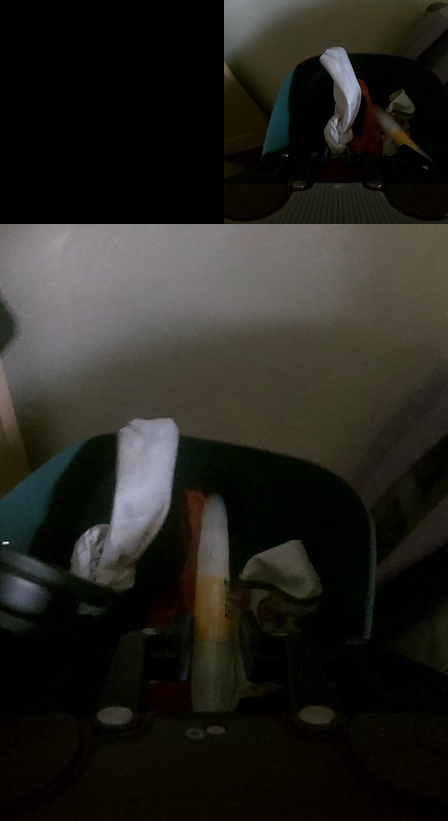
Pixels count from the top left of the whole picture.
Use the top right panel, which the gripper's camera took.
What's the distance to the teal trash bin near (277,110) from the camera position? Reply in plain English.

The teal trash bin near (277,110) sits about 5.1 inches away.

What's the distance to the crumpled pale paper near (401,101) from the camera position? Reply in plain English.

The crumpled pale paper near (401,101) sits about 7.4 inches away.

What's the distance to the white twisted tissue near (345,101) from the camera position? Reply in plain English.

The white twisted tissue near (345,101) sits about 5.0 inches away.

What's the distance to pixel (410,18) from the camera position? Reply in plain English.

Pixel (410,18) sits about 10.4 inches away.

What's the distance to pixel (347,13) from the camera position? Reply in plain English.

Pixel (347,13) sits about 10.9 inches away.

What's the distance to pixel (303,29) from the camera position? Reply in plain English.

Pixel (303,29) sits about 12.3 inches away.

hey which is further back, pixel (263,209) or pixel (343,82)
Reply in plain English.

Pixel (343,82) sits farther back.

